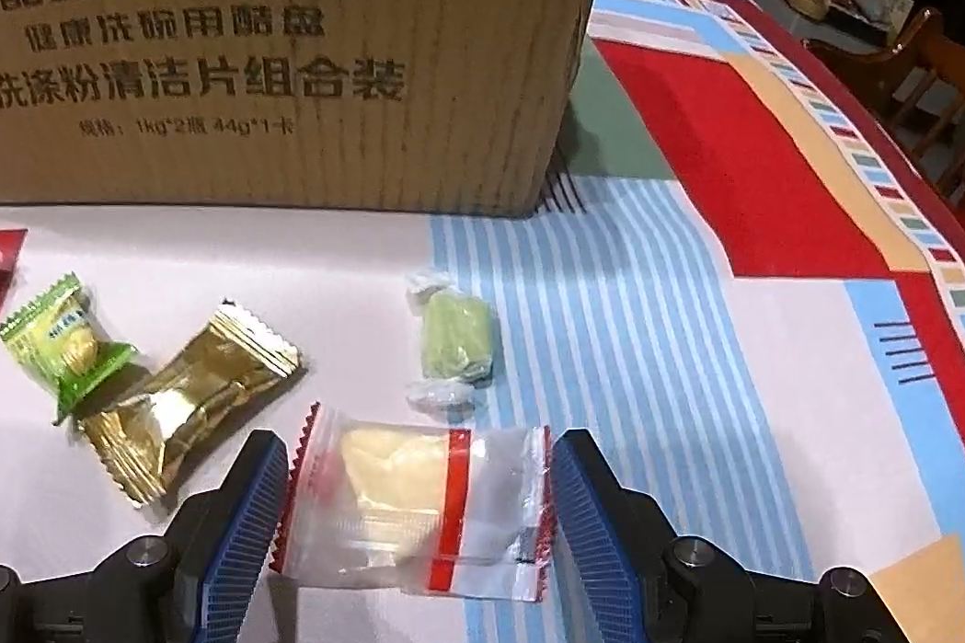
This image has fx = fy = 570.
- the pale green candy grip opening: 0.019 m
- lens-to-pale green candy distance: 0.152 m
